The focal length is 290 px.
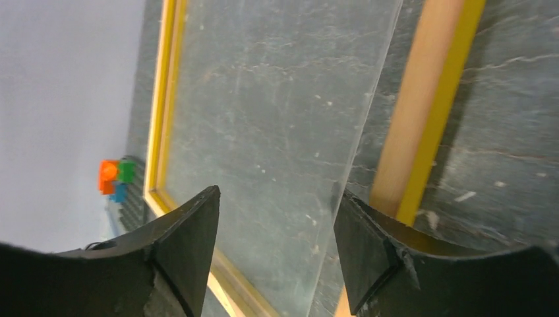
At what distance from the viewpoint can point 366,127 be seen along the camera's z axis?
15.3cm

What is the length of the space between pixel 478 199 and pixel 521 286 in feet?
0.30

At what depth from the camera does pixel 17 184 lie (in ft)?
1.77

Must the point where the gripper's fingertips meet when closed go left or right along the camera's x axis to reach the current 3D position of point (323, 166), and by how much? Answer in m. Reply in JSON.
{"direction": "right", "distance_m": 0.030}

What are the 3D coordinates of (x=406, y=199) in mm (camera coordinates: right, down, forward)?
(55, 17, 122)

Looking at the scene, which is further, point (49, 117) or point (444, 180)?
point (49, 117)

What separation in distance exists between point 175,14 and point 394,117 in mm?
315

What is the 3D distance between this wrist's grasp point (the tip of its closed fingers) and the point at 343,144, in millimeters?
49

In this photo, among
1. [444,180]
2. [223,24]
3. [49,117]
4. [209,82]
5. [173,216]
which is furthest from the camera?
[49,117]

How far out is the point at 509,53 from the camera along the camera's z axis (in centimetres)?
10.7

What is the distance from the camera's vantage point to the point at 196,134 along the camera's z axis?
1.021ft

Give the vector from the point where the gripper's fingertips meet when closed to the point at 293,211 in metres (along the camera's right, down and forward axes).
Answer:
(0.012, 0.018, 0.047)

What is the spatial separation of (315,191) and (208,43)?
0.20 meters

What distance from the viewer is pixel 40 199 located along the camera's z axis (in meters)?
0.58

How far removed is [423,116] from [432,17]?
0.04 meters

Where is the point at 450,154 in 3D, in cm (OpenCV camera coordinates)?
(7.4, -0.2, 12.2)

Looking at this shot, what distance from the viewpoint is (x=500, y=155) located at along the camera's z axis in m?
0.11

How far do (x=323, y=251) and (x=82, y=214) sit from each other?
66.6cm

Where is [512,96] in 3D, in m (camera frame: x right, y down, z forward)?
(0.088, -0.024, 0.107)

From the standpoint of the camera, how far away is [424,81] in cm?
11.3

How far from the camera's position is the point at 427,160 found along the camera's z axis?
12.3 cm

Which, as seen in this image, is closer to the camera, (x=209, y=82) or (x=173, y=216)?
(x=173, y=216)

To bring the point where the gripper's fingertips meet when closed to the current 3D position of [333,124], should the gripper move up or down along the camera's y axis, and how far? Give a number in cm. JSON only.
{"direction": "up", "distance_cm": 3.8}

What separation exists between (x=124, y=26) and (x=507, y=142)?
0.60m

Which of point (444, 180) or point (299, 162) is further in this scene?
point (299, 162)

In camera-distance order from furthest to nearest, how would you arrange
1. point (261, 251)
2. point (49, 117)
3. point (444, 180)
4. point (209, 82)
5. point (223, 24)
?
point (49, 117) > point (209, 82) > point (223, 24) > point (261, 251) > point (444, 180)

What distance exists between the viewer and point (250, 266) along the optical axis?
23.3cm
